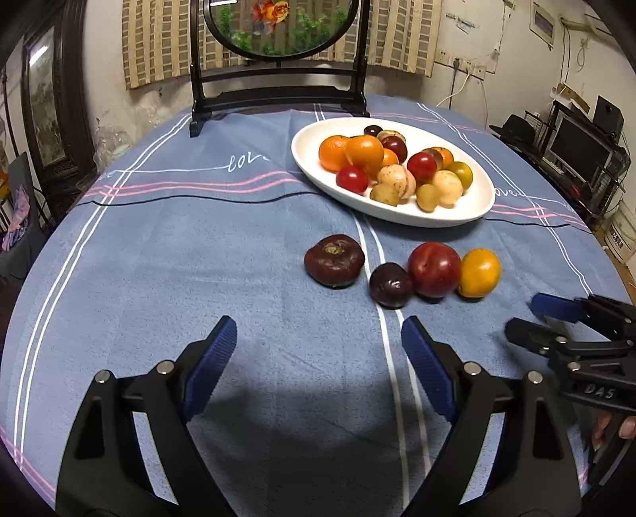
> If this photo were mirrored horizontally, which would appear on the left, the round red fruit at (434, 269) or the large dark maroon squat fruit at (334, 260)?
The round red fruit.
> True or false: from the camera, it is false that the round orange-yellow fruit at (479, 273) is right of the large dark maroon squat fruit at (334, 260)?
False.
